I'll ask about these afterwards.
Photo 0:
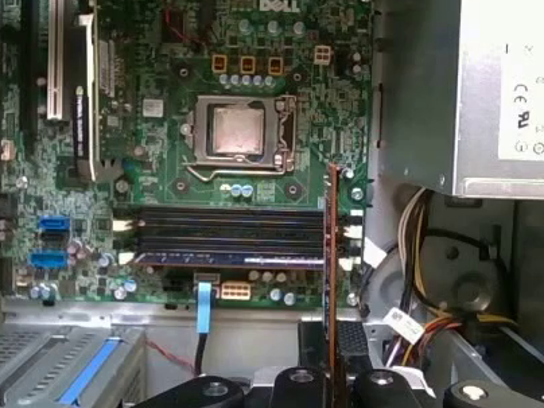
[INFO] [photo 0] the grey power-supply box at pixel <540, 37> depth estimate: 208 millimeters
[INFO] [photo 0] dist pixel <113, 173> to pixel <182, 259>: 69 millimeters
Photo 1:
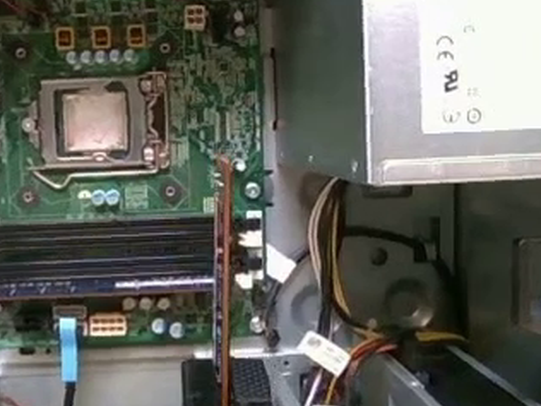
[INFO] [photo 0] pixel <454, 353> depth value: 315 millimeters
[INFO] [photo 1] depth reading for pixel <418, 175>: 227 millimeters
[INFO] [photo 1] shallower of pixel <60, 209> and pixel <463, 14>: Pixel <463, 14>
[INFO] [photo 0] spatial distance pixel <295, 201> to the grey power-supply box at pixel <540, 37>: 189 millimeters
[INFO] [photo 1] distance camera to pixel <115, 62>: 341 millimeters
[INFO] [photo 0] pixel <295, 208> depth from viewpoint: 357 millimeters
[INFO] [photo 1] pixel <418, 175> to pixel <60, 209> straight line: 197 millimeters
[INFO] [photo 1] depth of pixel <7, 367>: 364 millimeters
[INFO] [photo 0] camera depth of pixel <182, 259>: 343 millimeters
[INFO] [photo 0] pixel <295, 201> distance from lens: 360 millimeters
